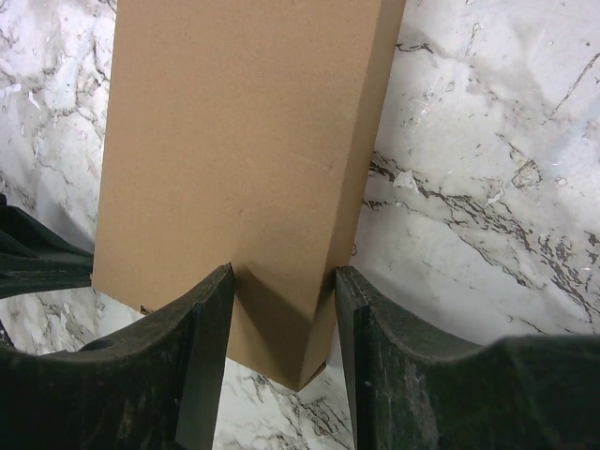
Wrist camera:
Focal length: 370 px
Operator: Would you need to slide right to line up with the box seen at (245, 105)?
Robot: No
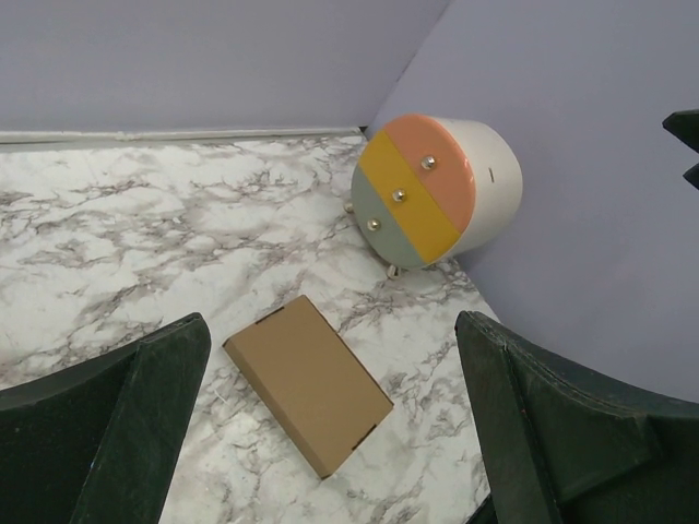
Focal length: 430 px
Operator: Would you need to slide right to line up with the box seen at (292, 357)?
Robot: No
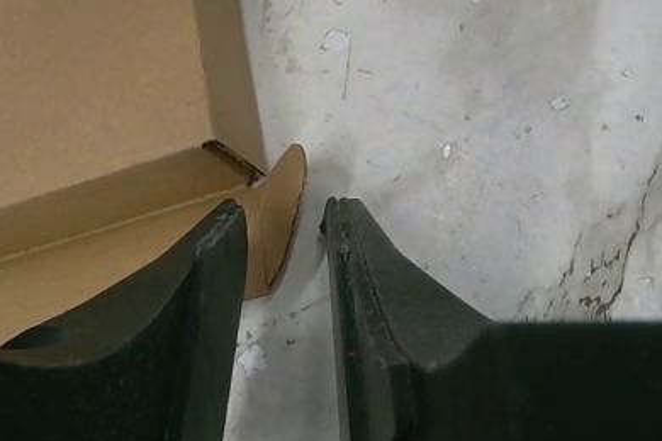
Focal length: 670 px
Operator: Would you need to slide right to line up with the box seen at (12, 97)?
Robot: No
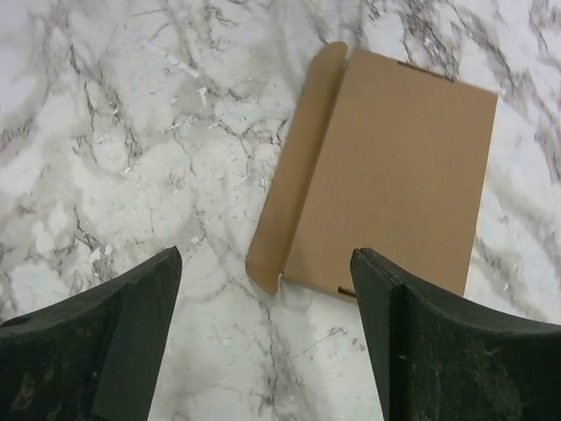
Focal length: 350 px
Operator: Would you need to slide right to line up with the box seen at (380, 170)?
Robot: Yes
